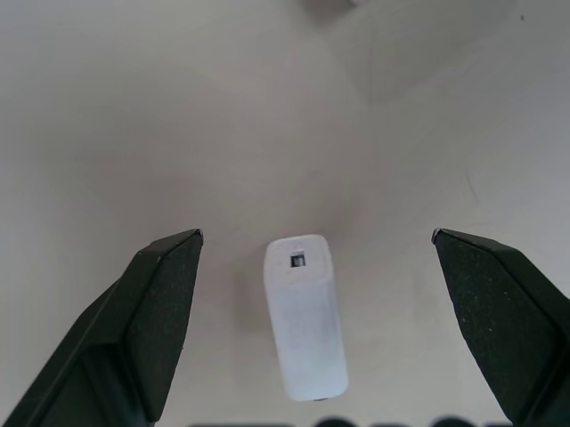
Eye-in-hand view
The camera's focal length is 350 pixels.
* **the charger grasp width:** 22 mm
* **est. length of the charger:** 56 mm
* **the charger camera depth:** 112 mm
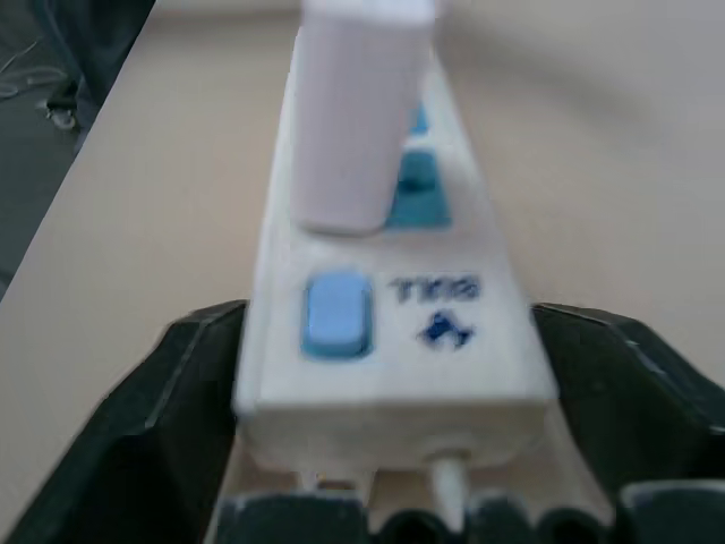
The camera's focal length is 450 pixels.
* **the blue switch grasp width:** 13 mm
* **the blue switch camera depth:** 81 mm
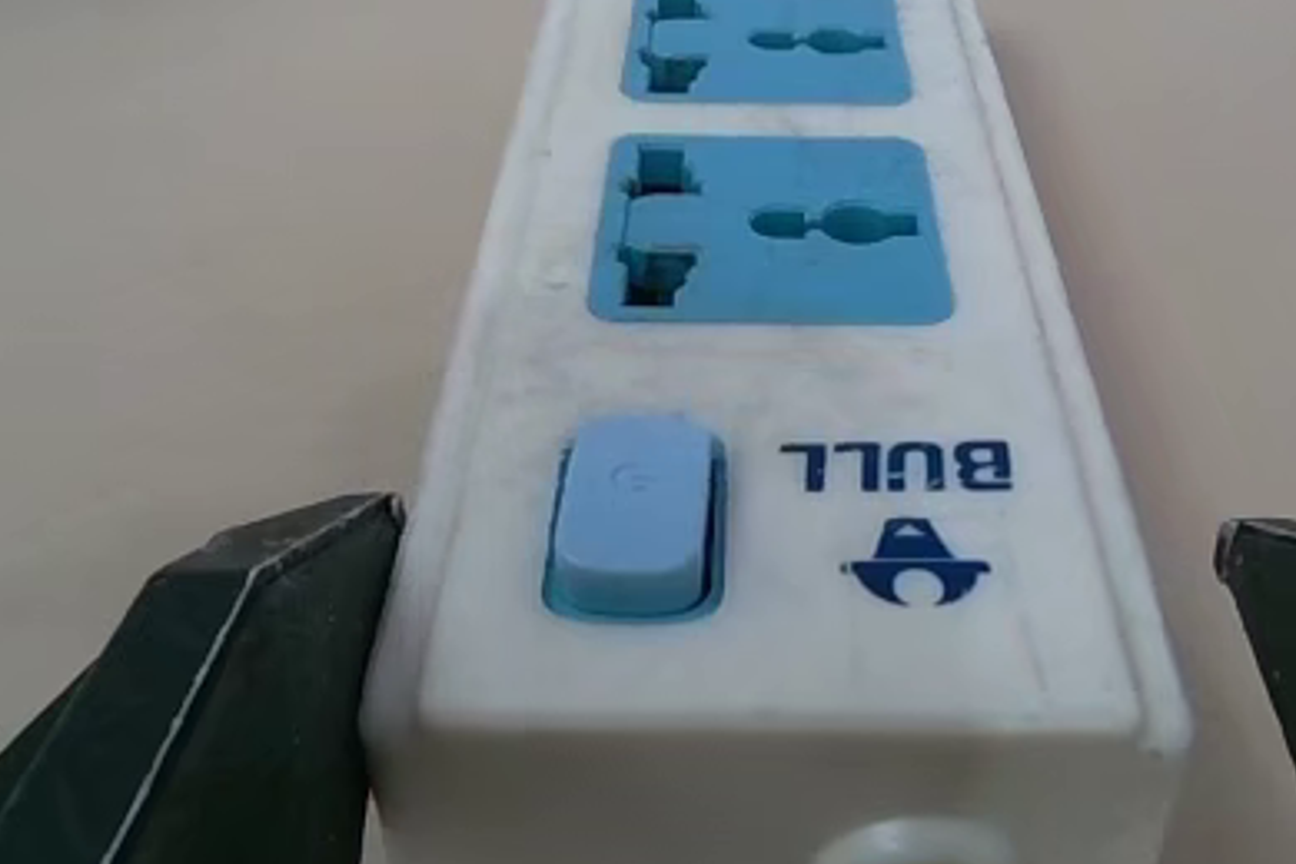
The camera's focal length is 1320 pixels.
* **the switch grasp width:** 12 mm
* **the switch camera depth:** 91 mm
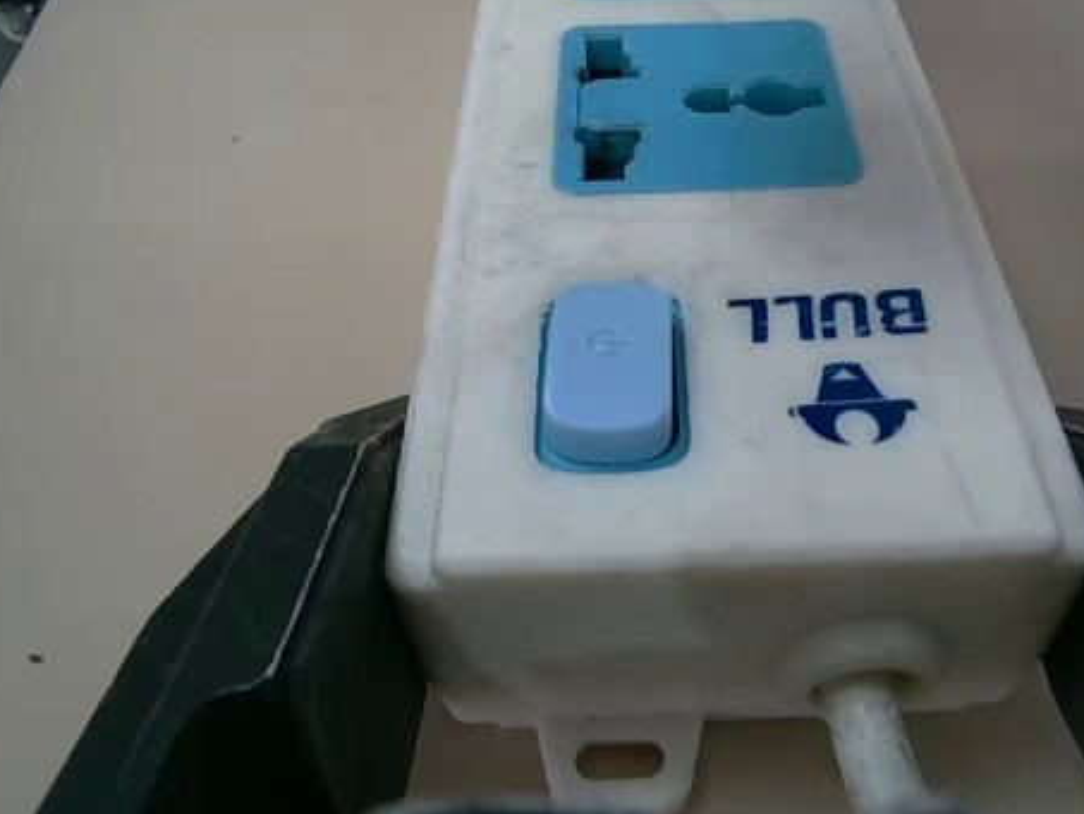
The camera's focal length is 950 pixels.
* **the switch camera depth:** 76 mm
